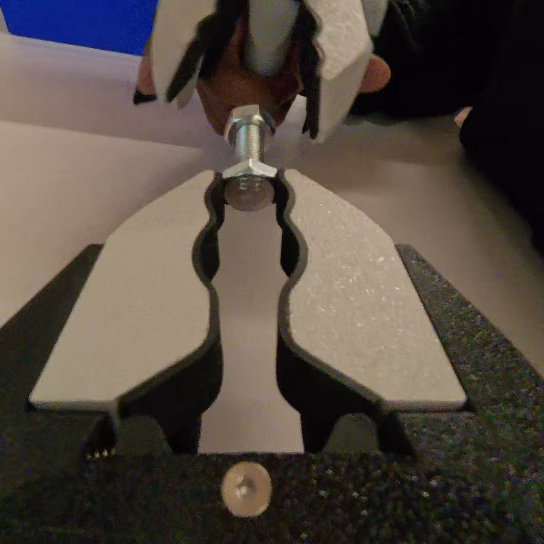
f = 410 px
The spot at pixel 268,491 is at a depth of 0.055 metres.
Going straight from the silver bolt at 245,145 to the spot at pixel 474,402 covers 0.095 metres.
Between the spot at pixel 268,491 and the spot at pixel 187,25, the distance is 0.151 metres.
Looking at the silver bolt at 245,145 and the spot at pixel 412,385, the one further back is the silver bolt at 245,145.
